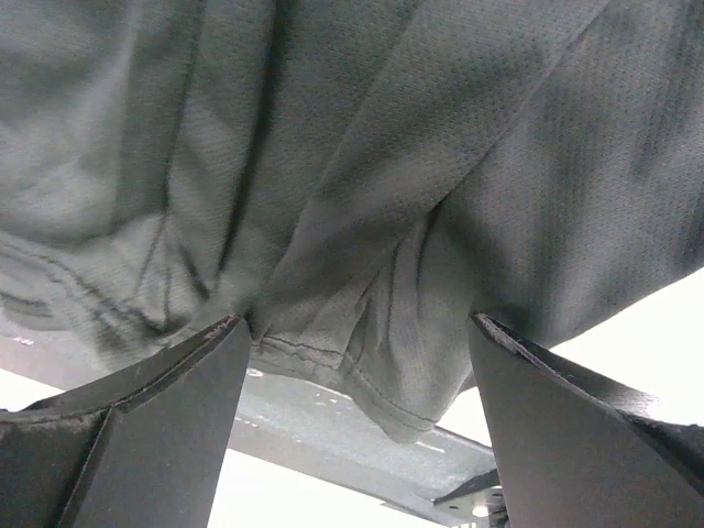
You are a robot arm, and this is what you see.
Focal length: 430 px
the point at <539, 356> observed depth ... 10.1 cm.
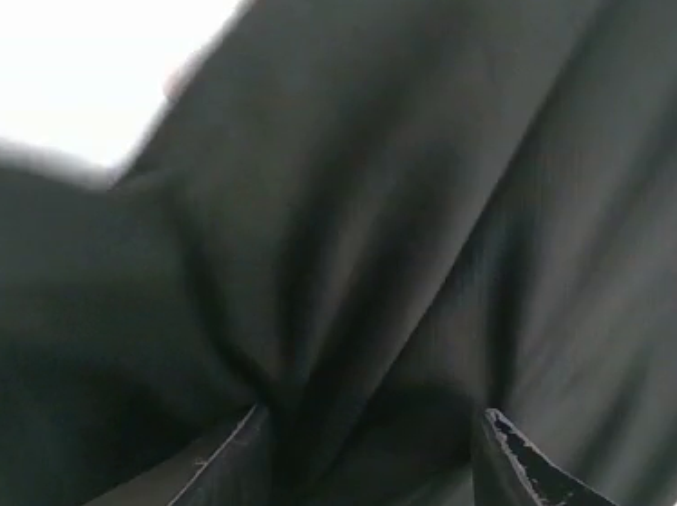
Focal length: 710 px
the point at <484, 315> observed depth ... 15.7 cm.
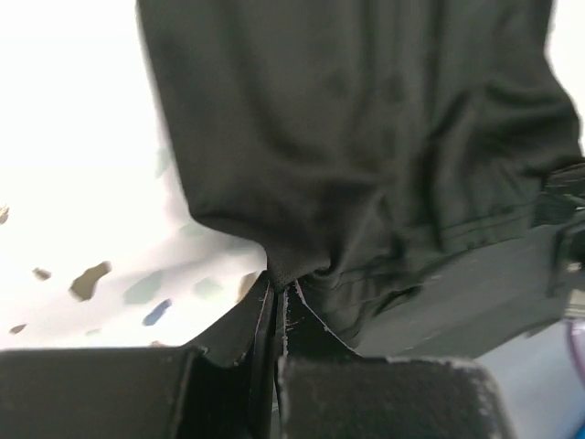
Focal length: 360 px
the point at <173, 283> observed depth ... 16.6 cm.
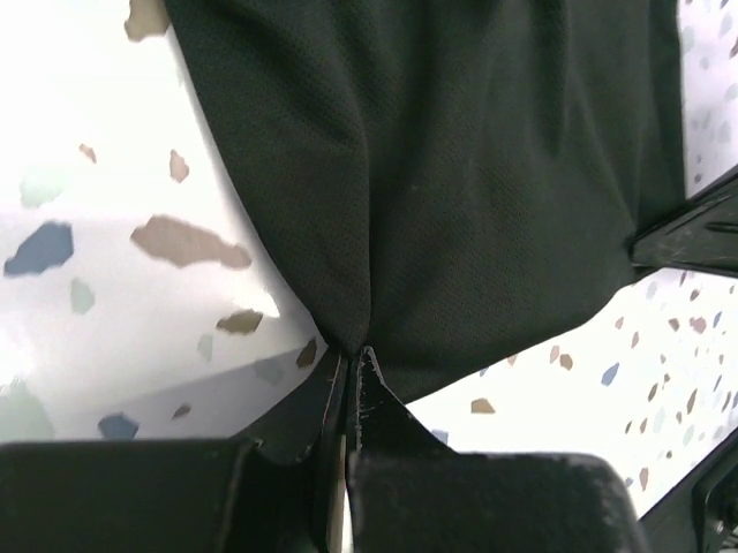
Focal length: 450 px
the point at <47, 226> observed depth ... 10.3 cm.
